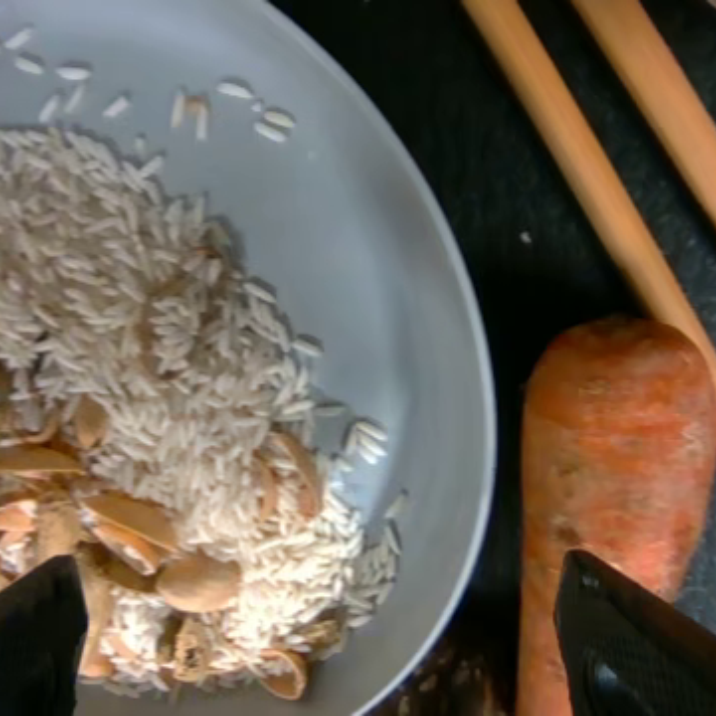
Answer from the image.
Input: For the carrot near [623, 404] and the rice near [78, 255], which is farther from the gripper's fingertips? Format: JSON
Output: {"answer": "rice"}
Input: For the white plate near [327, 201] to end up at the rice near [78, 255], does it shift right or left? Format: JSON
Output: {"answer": "left"}
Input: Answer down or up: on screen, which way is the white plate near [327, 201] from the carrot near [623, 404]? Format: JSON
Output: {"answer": "up"}
